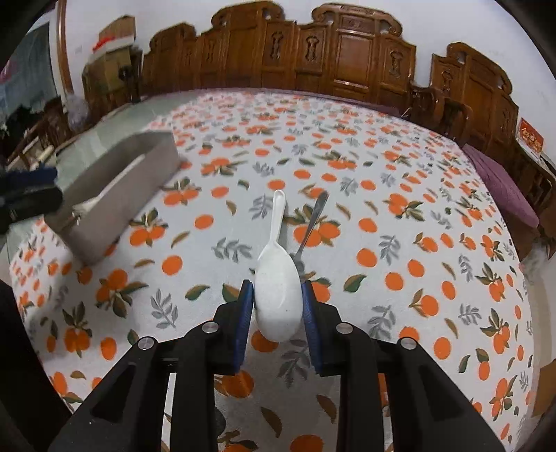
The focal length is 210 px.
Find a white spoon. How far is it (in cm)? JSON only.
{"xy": [278, 301], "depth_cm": 10.7}
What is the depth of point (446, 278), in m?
0.165
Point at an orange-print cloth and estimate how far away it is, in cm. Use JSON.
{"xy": [410, 248], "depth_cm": 19.1}
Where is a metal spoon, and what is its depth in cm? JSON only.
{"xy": [323, 196], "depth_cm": 23.8}
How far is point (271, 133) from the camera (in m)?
0.354
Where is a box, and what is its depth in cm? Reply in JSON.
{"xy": [161, 162], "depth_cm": 23.9}
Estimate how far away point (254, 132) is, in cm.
35.6
